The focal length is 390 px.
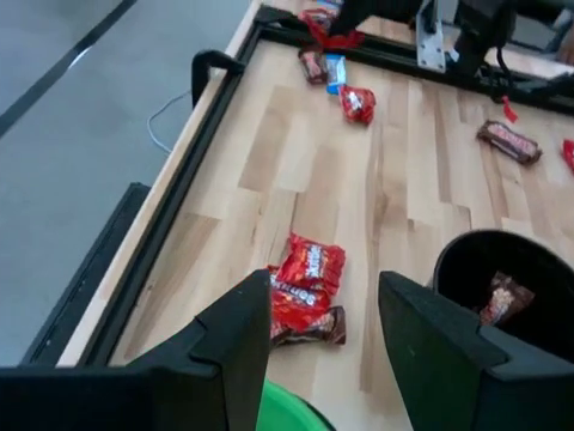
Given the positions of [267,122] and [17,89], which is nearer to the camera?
[267,122]

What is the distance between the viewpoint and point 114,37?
2.06 metres

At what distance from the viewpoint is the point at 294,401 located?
22.4 centimetres

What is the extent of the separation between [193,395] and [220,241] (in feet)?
1.30

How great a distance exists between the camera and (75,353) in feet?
1.11

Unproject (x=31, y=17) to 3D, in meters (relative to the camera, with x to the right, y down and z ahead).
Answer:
(-1.366, -1.059, 2.076)

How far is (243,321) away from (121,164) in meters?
1.63

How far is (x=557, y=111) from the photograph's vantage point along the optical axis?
0.69 m

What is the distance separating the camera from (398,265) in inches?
17.72

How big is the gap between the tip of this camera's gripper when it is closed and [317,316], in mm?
280

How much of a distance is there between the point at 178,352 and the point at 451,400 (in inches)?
1.89

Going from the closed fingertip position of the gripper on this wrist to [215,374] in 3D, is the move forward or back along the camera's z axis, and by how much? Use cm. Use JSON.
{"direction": "back", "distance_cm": 5.4}

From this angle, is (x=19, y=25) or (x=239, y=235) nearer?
(x=239, y=235)

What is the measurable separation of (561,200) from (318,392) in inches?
18.06

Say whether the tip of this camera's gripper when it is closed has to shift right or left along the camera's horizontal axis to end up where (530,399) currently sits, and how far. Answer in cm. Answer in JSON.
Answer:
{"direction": "right", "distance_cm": 2.0}

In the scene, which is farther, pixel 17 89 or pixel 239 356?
pixel 17 89

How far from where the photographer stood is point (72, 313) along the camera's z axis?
27.87 inches

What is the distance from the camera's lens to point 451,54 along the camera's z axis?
0.69 m

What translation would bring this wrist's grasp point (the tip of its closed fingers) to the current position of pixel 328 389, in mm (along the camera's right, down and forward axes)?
(27, 142, 249)

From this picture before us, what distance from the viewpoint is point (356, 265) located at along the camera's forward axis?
1.453ft

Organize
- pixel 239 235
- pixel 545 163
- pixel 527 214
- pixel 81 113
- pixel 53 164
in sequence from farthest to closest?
pixel 81 113, pixel 53 164, pixel 545 163, pixel 527 214, pixel 239 235

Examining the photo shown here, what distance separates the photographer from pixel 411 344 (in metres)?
0.08

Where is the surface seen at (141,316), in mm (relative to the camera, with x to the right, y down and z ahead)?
(-140, 98, 374)

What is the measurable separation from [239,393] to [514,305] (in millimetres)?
379

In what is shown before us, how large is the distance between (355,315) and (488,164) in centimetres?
34.1

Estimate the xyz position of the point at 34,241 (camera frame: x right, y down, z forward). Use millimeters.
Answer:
(-857, 87, 1311)

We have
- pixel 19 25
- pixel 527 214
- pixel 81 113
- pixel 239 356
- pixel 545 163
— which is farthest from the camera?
pixel 19 25
